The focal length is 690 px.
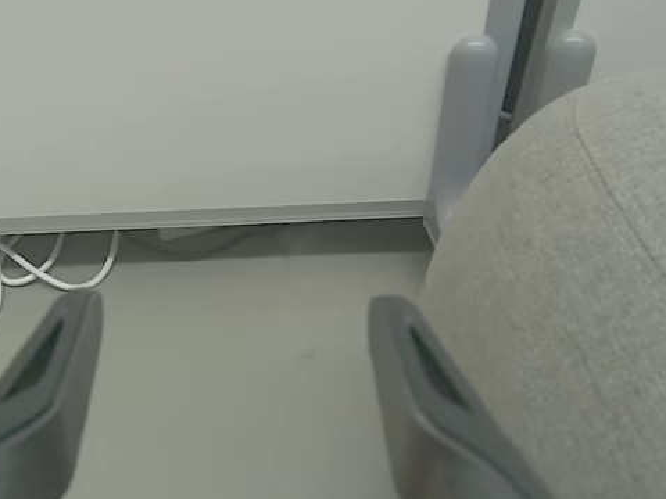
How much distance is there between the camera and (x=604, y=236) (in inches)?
9.17

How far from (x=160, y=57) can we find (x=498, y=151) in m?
0.327

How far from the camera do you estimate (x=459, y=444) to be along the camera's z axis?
77 mm

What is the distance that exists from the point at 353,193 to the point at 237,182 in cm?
11.2

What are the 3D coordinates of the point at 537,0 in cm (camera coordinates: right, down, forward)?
(16.0, -19.8, 57.0)

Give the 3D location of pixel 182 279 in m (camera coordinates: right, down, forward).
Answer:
(-0.158, 0.031, 0.691)

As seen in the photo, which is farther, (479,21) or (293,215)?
(293,215)

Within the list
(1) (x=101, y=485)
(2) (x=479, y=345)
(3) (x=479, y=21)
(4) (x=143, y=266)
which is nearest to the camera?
(2) (x=479, y=345)

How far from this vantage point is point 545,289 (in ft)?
0.793

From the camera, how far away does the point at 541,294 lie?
24.2 cm

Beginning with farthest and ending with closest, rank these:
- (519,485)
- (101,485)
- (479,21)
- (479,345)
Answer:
1. (479,21)
2. (101,485)
3. (479,345)
4. (519,485)

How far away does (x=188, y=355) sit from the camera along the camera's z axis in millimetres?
611

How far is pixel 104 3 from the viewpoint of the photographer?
1.691 feet

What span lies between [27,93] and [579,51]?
464mm

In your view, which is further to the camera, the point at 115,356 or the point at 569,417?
the point at 115,356

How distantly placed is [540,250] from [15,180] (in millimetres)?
514

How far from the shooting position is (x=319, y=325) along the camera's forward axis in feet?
2.141

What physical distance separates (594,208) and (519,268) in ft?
0.108

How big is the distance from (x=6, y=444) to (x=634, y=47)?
2.077 feet

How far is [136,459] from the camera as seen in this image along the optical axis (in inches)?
20.62

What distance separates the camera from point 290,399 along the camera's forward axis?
582mm

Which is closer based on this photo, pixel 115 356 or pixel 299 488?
pixel 299 488

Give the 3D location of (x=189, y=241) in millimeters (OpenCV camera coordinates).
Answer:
(-159, -9, 734)
